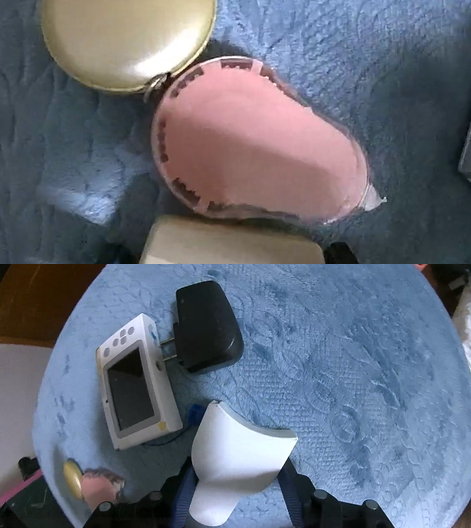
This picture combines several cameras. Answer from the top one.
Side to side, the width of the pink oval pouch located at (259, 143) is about 42 mm.
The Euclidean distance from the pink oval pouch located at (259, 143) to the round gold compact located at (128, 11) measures 53 mm.
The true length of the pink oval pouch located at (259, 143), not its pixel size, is 63 mm.
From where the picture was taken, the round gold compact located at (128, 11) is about 100 mm away.
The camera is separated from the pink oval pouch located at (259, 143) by 108 mm.
